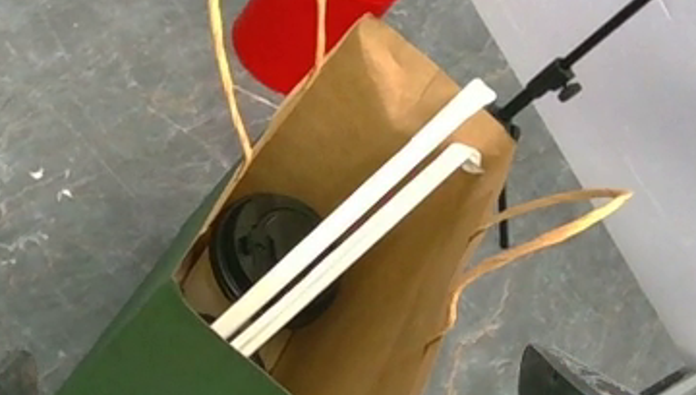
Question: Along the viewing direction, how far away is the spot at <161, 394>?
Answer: 36.8 cm

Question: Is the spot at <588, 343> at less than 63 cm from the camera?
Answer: no

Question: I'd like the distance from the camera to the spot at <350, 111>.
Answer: 49.6 cm

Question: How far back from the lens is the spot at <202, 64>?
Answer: 75.5 cm

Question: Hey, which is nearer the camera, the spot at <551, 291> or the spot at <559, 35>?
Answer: the spot at <551, 291>

